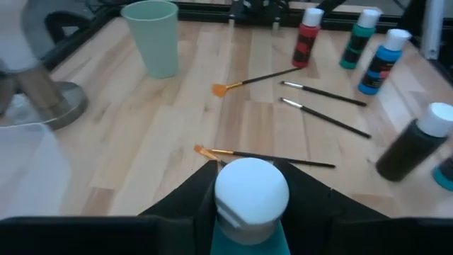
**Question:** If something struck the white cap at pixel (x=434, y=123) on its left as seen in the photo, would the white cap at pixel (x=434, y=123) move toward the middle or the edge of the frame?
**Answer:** the edge

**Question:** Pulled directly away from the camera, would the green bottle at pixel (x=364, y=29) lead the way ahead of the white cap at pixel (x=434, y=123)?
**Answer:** yes

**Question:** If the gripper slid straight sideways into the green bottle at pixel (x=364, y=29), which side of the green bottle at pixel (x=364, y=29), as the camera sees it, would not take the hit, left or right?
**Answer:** right

